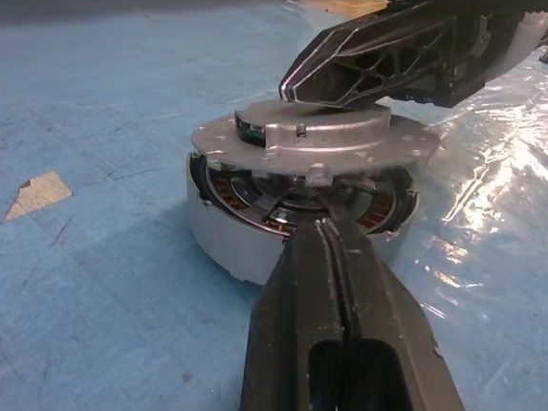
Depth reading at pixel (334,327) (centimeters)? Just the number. 6.0
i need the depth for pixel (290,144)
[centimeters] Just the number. 12.7
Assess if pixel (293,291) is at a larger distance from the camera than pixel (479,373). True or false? false
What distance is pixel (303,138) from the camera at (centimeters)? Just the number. 12.6
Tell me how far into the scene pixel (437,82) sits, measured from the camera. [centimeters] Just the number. 15.6
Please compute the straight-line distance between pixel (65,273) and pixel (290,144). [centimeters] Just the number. 9.5
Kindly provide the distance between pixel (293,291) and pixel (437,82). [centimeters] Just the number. 12.9
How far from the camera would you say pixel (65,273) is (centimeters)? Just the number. 13.8
